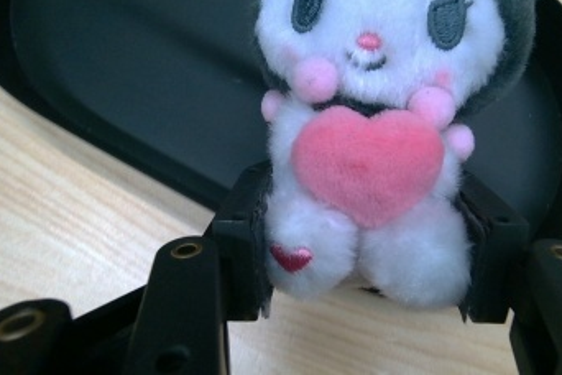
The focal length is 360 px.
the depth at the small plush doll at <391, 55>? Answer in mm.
roughly 65 mm
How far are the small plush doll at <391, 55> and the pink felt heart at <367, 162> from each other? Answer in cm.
roughly 2.1 cm
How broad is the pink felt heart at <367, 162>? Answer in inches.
roughly 1.0 in
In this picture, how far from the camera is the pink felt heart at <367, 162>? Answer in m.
roughly 0.062 m
